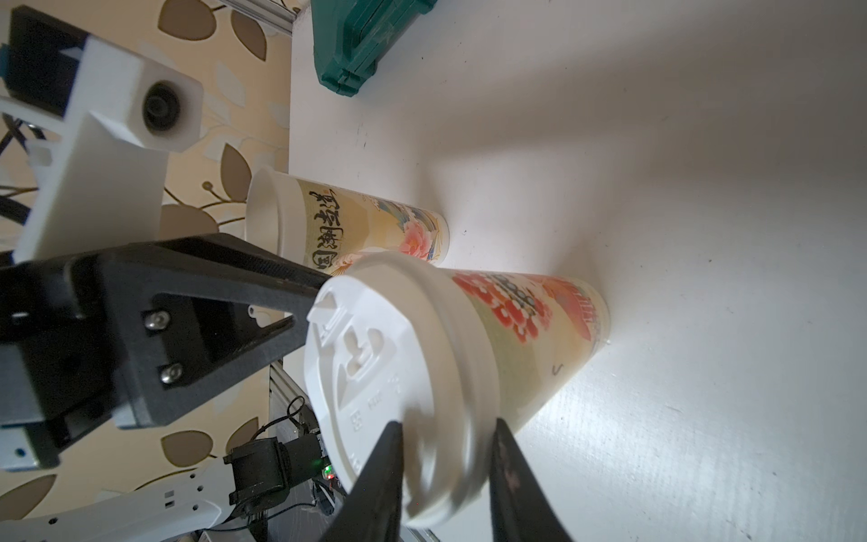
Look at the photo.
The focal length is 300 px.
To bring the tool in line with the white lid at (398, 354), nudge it left.
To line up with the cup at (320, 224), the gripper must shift left.
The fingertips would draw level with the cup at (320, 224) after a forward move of 14.3 cm.
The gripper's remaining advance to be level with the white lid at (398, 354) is 0.8 cm.
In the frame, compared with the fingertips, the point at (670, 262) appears higher.
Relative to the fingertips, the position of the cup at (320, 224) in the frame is higher.
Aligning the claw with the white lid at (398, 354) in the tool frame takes 1.3 cm to the left and 2.4 cm up.
